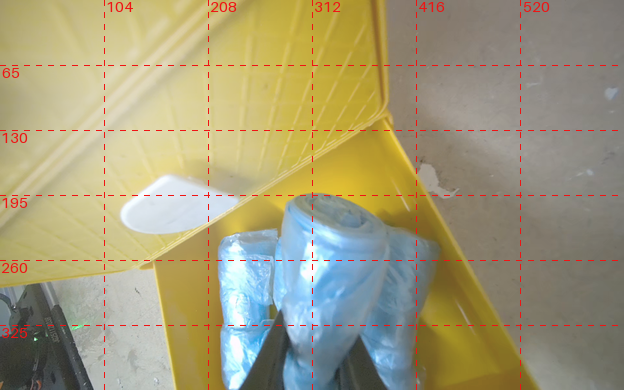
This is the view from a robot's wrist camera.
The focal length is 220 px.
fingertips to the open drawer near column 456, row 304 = 0.107m
